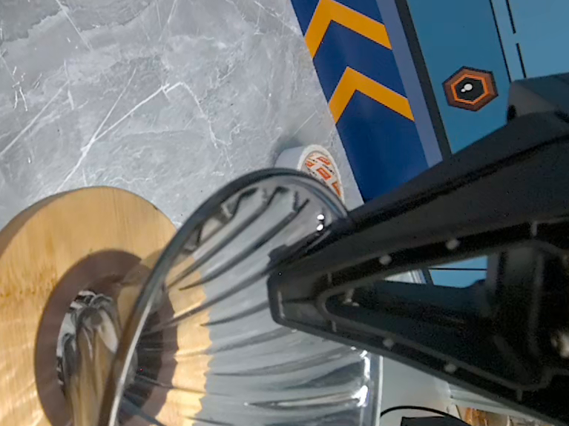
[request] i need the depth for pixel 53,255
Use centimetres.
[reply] 13.9 cm.
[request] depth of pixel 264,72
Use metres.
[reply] 0.479 m.
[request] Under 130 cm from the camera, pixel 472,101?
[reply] Yes.
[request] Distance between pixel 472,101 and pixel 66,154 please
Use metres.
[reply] 0.462 m.
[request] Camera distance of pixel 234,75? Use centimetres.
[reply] 43.8 cm.
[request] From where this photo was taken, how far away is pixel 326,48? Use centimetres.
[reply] 62.8 cm.
